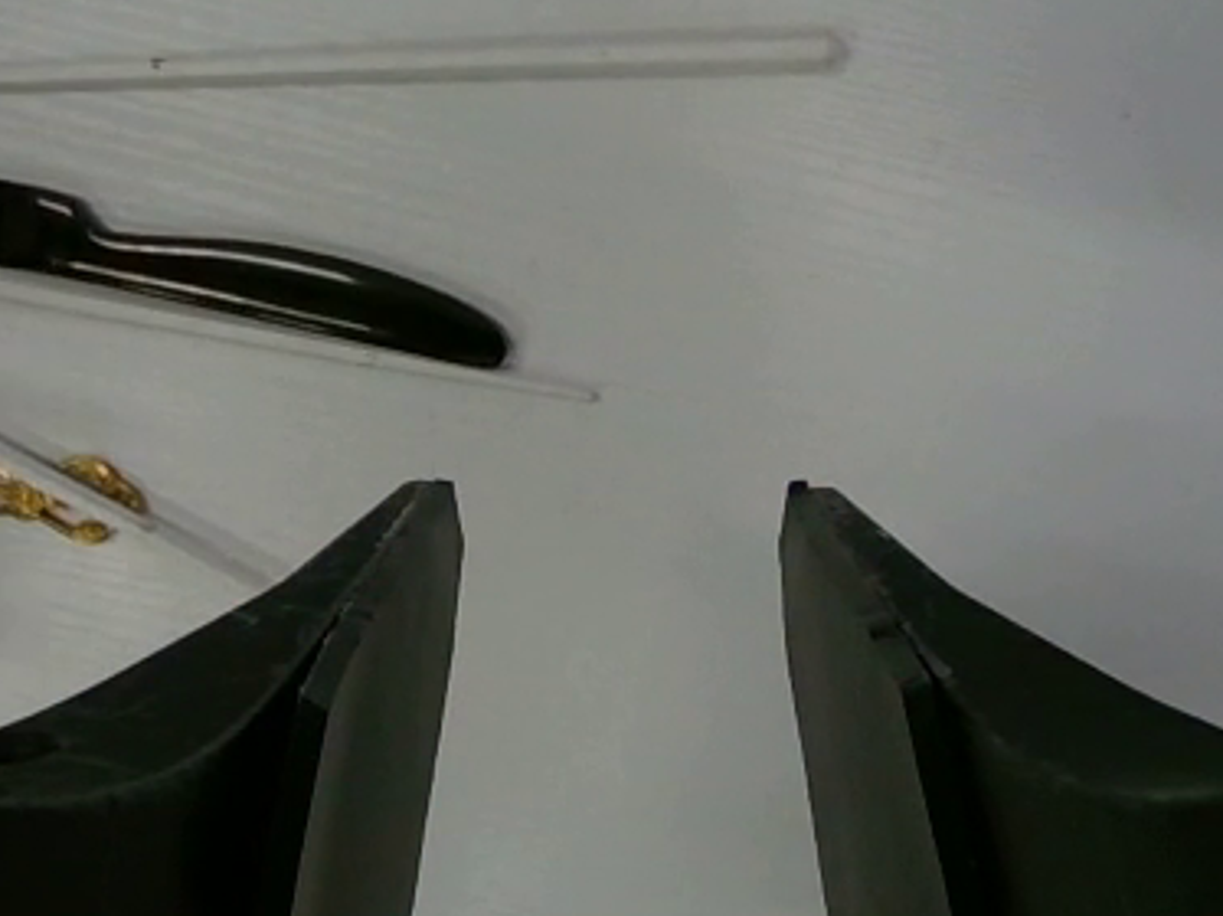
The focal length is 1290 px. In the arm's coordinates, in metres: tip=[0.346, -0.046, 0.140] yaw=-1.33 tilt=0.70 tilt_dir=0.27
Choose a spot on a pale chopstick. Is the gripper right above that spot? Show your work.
Pale chopstick: at (328, 57)
Going straight down, the gripper lands at: (640, 329)
Error right in the image ≈ -0.067 m
Error up in the image ≈ 0.060 m
Image right, in the arm's axes = (cos(yaw), sin(yaw)) = (cos(-1.33), sin(-1.33)) = (0.238, -0.971)
Image up, in the arm's axes = (-sin(yaw), cos(yaw)) = (0.971, 0.238)
Move = error right × image right + error up × image up = -0.067 × (0.238, -0.971) + 0.060 × (0.971, 0.238) = (0.042, 0.079) m
Goal = tip + move = (0.346, -0.046) + (0.042, 0.079) = (0.388, 0.033) m
Length of the move = √(0.042² + 0.079²) = 0.089 m
Lined up (within 0.02 m)? 0.089 ≥ 0.02, so no
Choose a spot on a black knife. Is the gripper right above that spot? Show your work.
Black knife: at (73, 237)
Going straight down, the gripper lands at: (640, 329)
Error right in the image ≈ -0.126 m
Error up in the image ≈ 0.022 m
Image right, in the arm's axes = (cos(yaw), sin(yaw)) = (cos(-1.33), sin(-1.33)) = (0.238, -0.971)
Image up, in the arm's axes = (-sin(yaw), cos(yaw)) = (0.971, 0.238)
Move = error right × image right + error up × image up = -0.126 × (0.238, -0.971) + 0.022 × (0.971, 0.238) = (-0.009, 0.128) m
Goal = tip + move = (0.346, -0.046) + (-0.009, 0.128) = (0.337, 0.082) m
Length of the move = √((-0.009)² + 0.128²) = 0.128 m
Lined up (within 0.02 m)? 0.128 ≥ 0.02, so no
